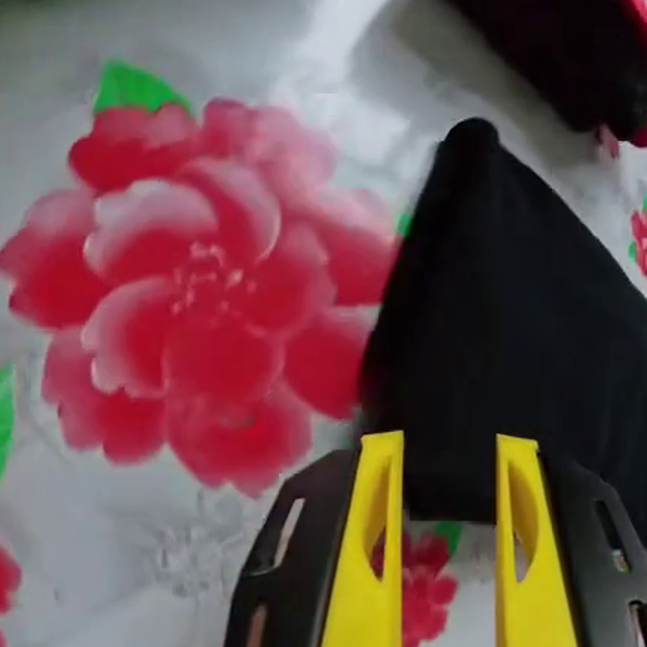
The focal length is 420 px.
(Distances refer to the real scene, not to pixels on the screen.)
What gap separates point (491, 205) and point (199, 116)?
8.42 inches

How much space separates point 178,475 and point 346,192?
20.0cm

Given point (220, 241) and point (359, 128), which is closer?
point (220, 241)

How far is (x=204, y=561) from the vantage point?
0.197 metres

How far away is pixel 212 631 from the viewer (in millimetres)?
186

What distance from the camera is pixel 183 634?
0.180 meters

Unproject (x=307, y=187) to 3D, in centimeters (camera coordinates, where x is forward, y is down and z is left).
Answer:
(27.4, -8.7, 1.3)

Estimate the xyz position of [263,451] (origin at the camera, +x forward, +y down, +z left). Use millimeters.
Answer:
(225, 67, 35)

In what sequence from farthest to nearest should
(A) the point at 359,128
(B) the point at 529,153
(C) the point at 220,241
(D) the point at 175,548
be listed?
(B) the point at 529,153 → (A) the point at 359,128 → (C) the point at 220,241 → (D) the point at 175,548

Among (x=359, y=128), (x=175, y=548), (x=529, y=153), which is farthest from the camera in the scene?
(x=529, y=153)

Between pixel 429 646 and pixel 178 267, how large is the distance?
29.3cm

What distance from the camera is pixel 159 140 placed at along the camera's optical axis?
241mm

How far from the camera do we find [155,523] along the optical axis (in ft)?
0.636

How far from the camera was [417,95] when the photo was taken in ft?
1.121

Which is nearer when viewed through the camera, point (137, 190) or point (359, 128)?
point (137, 190)

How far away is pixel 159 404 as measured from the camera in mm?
210

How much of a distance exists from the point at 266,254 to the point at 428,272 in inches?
4.19

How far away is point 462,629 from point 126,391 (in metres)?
0.279

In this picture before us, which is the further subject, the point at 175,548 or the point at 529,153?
the point at 529,153

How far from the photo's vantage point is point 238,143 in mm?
261

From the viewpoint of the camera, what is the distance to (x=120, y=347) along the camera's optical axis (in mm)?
209

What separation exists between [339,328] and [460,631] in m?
0.240

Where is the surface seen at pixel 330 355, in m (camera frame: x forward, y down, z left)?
(0.253, 0.018, -0.004)
